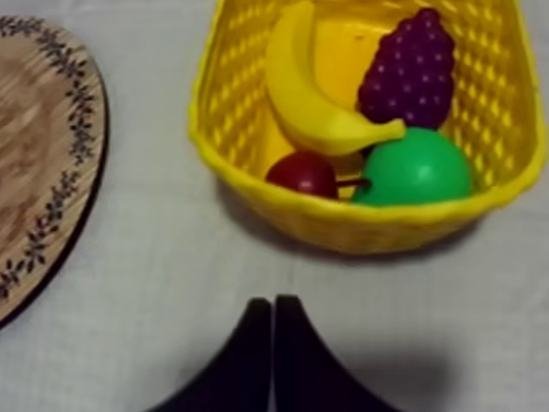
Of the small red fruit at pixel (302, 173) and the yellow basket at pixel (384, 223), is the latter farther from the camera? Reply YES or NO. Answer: NO
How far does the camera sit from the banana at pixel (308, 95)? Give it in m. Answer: 0.321
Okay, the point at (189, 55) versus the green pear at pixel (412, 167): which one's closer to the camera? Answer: green pear at pixel (412, 167)
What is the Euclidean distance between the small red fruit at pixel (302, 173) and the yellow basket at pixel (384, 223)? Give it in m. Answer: 0.081
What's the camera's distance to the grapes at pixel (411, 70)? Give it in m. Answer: 0.308
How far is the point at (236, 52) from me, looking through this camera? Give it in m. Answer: 0.291
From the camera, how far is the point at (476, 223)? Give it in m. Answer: 0.317
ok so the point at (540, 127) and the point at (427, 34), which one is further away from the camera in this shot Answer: point at (427, 34)
